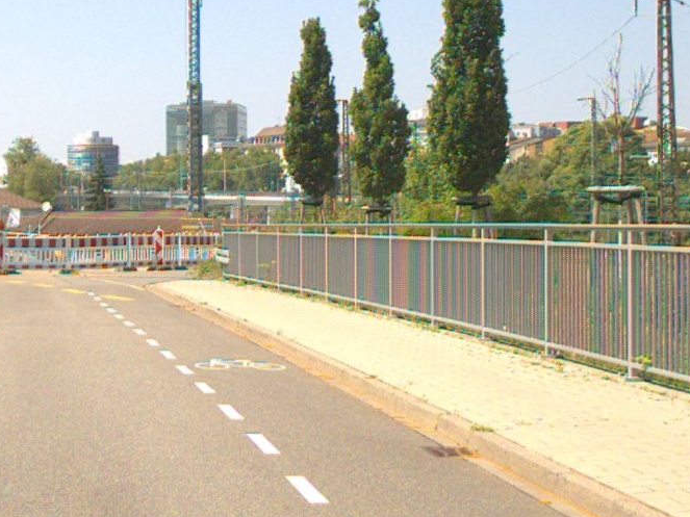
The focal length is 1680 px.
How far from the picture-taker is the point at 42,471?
33.7 ft

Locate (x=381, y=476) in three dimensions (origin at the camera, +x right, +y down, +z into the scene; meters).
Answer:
(0.22, 1.29, 10.55)

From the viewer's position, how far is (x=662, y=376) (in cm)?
1622

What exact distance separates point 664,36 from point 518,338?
51279 millimetres

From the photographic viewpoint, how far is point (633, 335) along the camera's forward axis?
15364mm

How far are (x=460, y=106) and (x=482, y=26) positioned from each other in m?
1.30

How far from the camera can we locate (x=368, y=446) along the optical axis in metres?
11.9

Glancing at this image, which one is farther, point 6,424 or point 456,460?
point 6,424

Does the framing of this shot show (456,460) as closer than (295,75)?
Yes

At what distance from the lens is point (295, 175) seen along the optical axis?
41.5 m

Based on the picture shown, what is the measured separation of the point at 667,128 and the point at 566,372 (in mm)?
54411

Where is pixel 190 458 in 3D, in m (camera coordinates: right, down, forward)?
(-1.02, 1.26, 11.09)

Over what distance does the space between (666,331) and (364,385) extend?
120 inches

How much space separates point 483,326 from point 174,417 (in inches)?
295

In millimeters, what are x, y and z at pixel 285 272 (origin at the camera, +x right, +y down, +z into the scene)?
(-1212, 269, 34010)

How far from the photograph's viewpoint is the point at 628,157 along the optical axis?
21.1 meters

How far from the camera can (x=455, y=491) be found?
9.94m

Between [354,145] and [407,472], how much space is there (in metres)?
24.2

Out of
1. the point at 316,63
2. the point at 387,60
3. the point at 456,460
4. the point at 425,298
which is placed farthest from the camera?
the point at 316,63

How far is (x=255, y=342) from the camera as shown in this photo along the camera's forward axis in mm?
22035

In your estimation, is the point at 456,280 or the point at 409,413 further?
the point at 456,280

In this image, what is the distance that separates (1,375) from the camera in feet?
55.1

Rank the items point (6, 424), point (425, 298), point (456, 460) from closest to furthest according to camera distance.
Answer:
1. point (456, 460)
2. point (6, 424)
3. point (425, 298)
